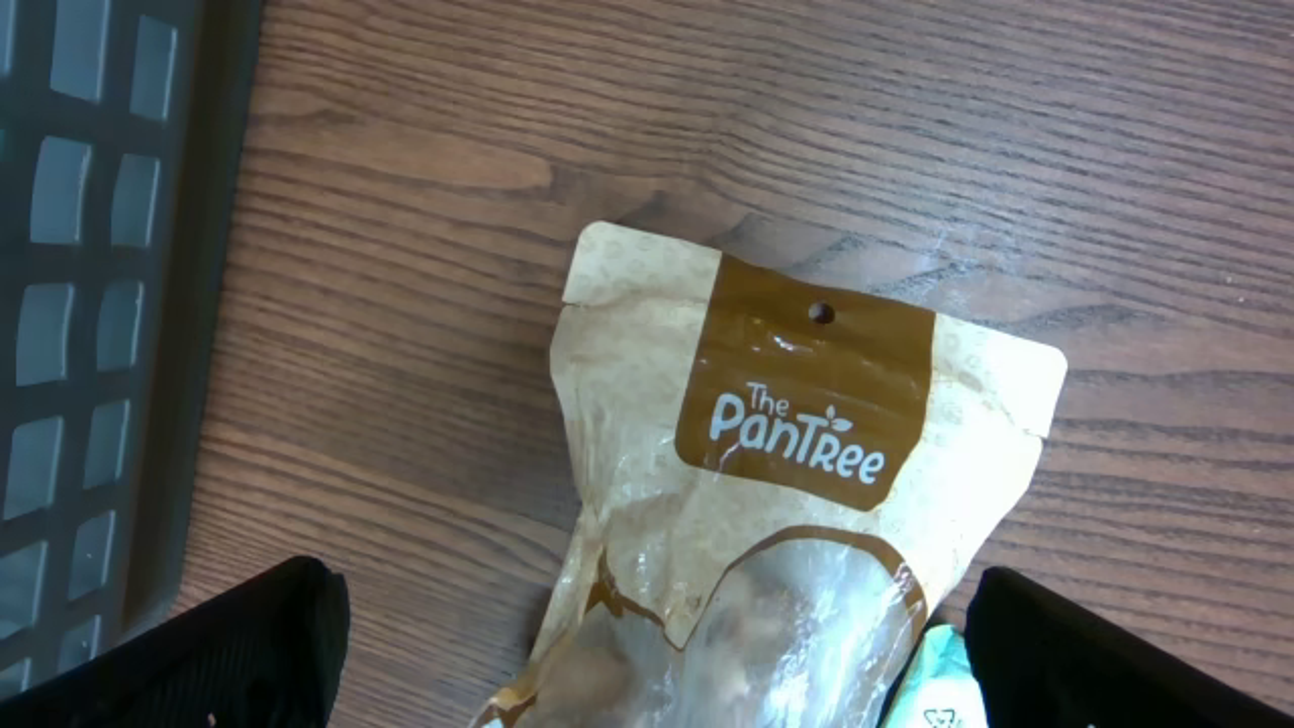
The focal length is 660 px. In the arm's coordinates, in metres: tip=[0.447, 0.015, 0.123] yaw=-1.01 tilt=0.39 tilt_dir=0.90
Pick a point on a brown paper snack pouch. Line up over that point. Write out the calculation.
Brown paper snack pouch: pixel (805, 421)
Where the gripper would land: (689, 459)
Gap right in the picture ~ 0.032 m
Gap up in the picture ~ 0.010 m
Picture right, in the arm's axes = (cos(yaw), sin(yaw)) = (cos(-1.01), sin(-1.01)) = (0.532, -0.847)
Picture up, in the arm's axes = (-sin(yaw), cos(yaw)) = (0.847, 0.532)
Move = gap right * picture right + gap up * picture up = 0.032 * (0.532, -0.847) + 0.010 * (0.847, 0.532) = (0.025, -0.022) m
New position = tip + move = (0.447, 0.015) + (0.025, -0.022) = (0.472, -0.007) m
Distance to move = sqrt(0.025**2 + (-0.022)**2) = 0.033 m
Lined up already (within 0.02 m)? 0.033 >= 0.02, so no
